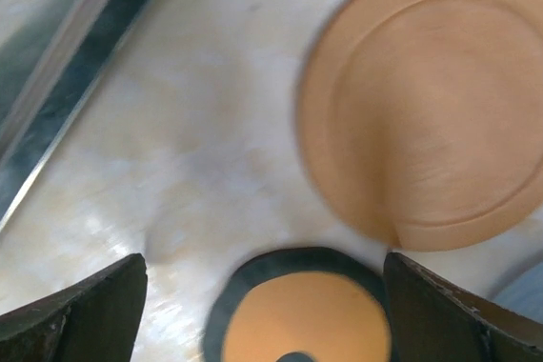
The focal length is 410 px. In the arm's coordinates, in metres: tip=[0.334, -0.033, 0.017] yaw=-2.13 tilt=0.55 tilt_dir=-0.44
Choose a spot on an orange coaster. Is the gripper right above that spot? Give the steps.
Orange coaster: pixel (305, 345)
Going straight down, the gripper lands at: (265, 258)
Gap right in the picture ≈ 0.016 m
Gap up in the picture ≈ -0.038 m
Picture right, in the arm's axes = (cos(yaw), sin(yaw)) = (cos(-2.13), sin(-2.13)) = (-0.531, -0.848)
Picture up, in the arm's axes = (-sin(yaw), cos(yaw)) = (0.848, -0.531)
Move = gap right × picture right + gap up × picture up = 0.016 × (-0.531, -0.848) + (-0.038) × (0.848, -0.531) = (-0.041, 0.007) m
Goal = tip + move = (0.334, -0.033) + (-0.041, 0.007) = (0.293, -0.026) m
Length of the move = √((-0.041)² + 0.007²) = 0.042 m
Lined up (within 0.02 m)? 0.042 ≥ 0.02, so no
